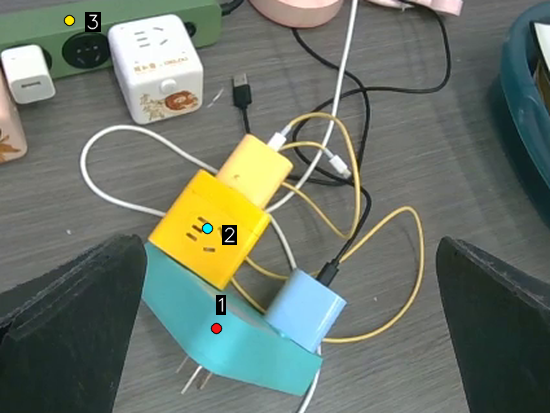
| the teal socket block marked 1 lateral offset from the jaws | Left 4 centimetres. |
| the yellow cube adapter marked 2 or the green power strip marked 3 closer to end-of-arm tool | The yellow cube adapter. |
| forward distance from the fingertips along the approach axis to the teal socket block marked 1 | 3 centimetres. |
